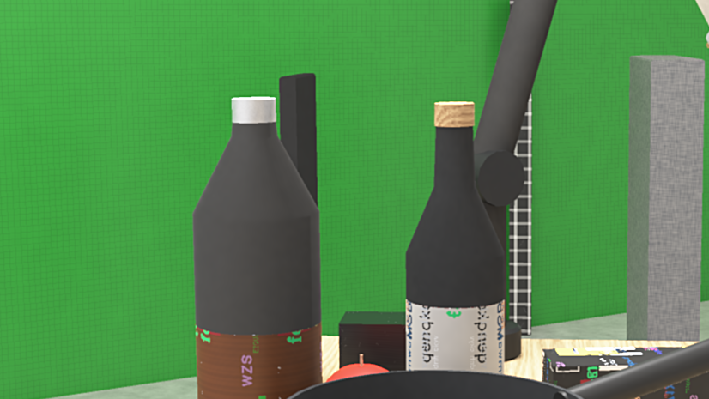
| estimated depth of the bottle at pixel [455, 262] (metres) | 0.996 |
| nearer to lens (point [490, 380] / point [358, 316]) | point [490, 380] |
| point [530, 2] camera distance (metres) | 1.444 |
